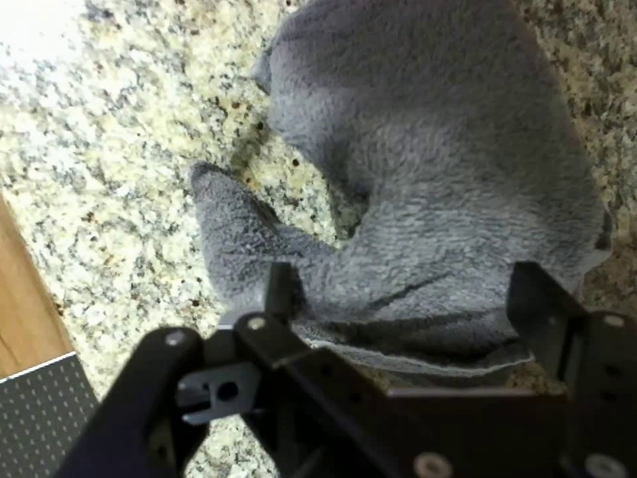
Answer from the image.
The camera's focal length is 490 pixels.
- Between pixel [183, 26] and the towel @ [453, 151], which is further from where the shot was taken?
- pixel [183, 26]
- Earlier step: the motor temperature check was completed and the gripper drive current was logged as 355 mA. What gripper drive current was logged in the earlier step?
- The logged gripper drive current was 355 mA.
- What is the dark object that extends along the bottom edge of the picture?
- It is a black robotic gripper.
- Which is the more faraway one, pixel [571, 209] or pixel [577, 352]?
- pixel [571, 209]
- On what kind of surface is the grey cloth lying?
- On a speckled stone surface.
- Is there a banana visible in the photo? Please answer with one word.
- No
